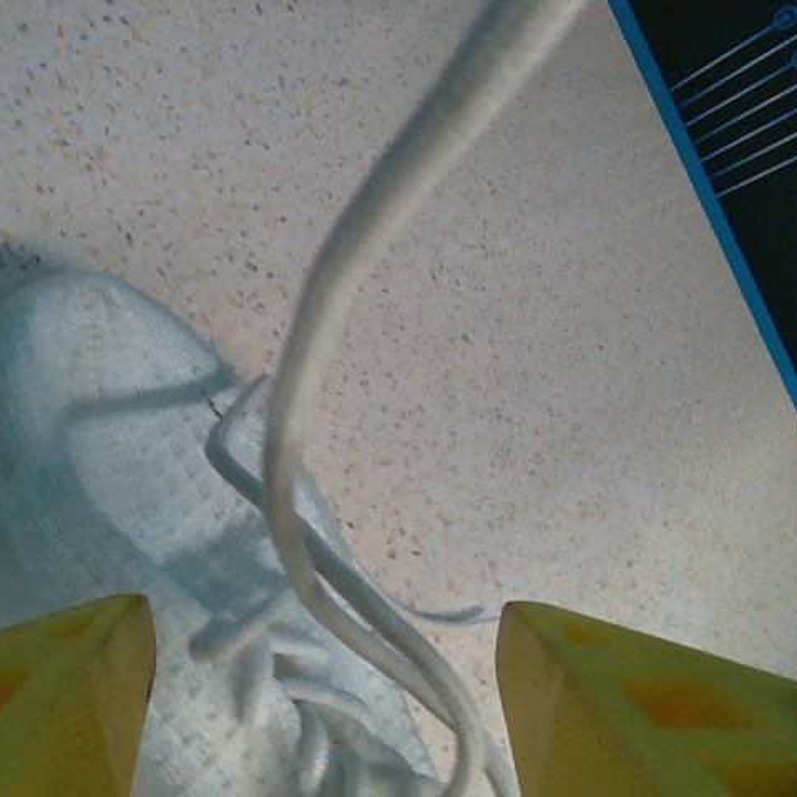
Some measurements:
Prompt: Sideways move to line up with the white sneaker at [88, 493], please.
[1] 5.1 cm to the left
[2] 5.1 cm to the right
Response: 1

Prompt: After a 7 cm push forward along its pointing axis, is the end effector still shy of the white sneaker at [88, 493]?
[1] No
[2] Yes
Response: 1

